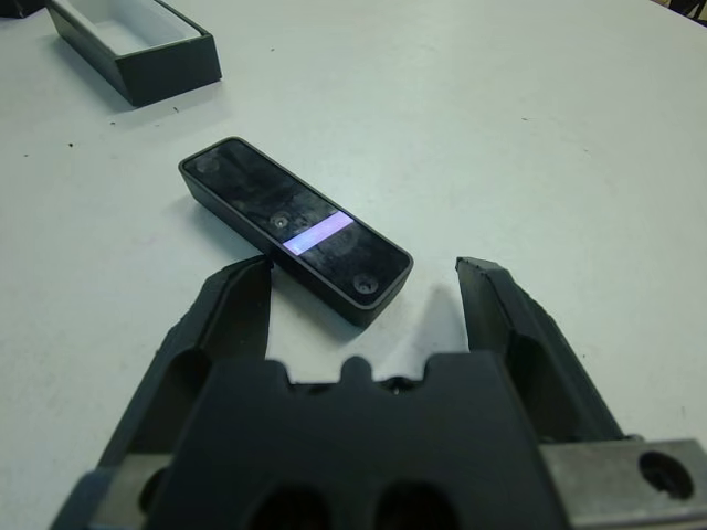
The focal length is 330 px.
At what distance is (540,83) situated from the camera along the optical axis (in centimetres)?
20.4

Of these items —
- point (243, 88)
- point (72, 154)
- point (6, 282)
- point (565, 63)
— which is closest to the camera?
point (6, 282)

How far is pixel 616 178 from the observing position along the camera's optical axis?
160 mm

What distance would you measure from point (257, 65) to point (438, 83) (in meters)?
0.104

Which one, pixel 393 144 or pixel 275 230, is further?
pixel 393 144

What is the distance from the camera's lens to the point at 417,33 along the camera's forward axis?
223mm

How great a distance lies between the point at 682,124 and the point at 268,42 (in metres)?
0.261

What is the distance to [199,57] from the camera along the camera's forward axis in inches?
6.41

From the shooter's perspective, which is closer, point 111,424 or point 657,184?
point 111,424

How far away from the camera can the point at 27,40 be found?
18.3 centimetres

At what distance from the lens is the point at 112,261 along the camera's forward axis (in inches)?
4.39

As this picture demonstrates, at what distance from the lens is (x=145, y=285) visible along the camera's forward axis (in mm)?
108

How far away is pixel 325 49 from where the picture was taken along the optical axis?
0.660 ft

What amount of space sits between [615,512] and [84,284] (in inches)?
5.64

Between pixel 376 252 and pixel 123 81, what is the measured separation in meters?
0.147

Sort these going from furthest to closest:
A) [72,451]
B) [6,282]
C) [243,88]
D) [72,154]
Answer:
[243,88] → [72,154] → [6,282] → [72,451]

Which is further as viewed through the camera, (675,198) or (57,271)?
(675,198)

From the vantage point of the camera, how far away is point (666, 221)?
14.7cm

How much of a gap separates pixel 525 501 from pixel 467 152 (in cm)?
15.4

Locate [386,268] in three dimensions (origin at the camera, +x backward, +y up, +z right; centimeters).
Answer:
(-10.3, 0.5, 0.7)

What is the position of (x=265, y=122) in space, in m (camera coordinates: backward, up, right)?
(-0.159, 0.079, -0.048)

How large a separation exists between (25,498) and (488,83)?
0.265 meters

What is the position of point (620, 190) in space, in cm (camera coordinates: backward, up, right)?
(-15.6, 4.5, 12.2)
